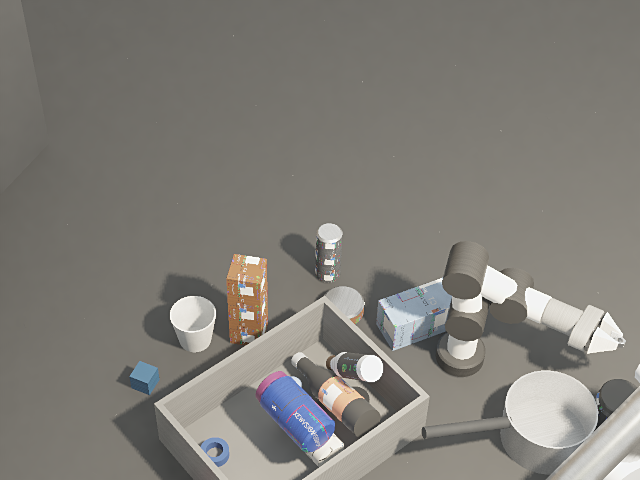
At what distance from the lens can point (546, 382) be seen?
236.2cm

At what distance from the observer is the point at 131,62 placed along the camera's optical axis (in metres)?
3.035

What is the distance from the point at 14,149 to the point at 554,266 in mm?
1195

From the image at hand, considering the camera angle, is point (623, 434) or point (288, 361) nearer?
point (623, 434)

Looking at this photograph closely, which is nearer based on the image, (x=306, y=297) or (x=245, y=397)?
(x=245, y=397)

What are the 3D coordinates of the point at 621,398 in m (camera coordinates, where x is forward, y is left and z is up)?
(2.284, -0.554, -0.291)

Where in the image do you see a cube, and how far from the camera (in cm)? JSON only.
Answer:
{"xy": [144, 378], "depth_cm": 237.6}

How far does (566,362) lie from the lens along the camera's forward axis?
97.21 inches

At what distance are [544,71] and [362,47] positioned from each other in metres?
0.451

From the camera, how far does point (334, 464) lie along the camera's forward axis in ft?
7.117

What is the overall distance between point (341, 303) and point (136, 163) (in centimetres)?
62.4

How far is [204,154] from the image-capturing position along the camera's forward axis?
2.832 metres

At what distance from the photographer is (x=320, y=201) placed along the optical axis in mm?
2743

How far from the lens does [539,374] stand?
7.683ft

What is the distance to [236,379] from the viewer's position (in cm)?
236.4

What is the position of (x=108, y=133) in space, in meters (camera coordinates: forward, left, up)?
(2.871, 0.488, 0.246)

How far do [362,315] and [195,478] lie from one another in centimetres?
49.5

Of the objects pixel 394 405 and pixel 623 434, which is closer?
pixel 623 434
